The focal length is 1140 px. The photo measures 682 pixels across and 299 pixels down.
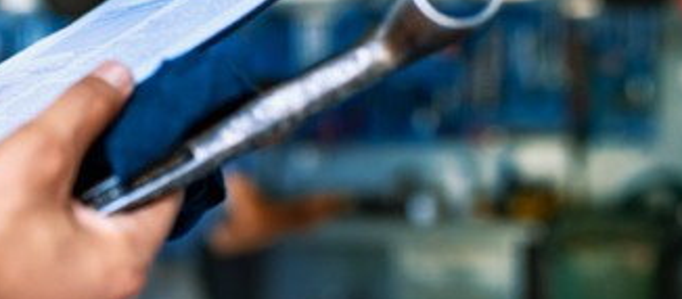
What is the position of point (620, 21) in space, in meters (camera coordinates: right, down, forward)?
(1.46, -0.68, 6.19)

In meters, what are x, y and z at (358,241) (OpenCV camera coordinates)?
(0.09, 0.49, 6.19)

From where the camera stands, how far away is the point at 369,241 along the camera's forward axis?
20.2 ft

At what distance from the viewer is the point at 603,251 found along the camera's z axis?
5564mm

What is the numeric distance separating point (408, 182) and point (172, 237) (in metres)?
5.83

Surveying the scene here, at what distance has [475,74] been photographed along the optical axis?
6.22 meters

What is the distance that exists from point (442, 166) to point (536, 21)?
3.23ft

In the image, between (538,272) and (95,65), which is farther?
(538,272)

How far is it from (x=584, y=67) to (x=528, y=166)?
2.04 feet

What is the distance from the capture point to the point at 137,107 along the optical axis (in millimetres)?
615

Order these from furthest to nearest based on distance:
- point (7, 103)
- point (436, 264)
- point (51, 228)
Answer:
point (436, 264)
point (7, 103)
point (51, 228)

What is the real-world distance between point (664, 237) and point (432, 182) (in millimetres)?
1361

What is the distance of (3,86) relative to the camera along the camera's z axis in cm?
76

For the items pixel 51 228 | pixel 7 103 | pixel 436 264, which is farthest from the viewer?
pixel 436 264

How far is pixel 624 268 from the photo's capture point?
554 cm

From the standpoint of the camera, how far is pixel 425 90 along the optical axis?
6295 mm

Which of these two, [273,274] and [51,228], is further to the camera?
[273,274]

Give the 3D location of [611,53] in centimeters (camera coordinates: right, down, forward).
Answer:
(143, -51, 622)

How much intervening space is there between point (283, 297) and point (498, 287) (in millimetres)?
1523

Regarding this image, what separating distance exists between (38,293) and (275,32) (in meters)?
5.82

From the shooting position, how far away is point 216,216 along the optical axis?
3.33m

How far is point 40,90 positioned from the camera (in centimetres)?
65

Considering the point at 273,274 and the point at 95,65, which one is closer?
the point at 95,65
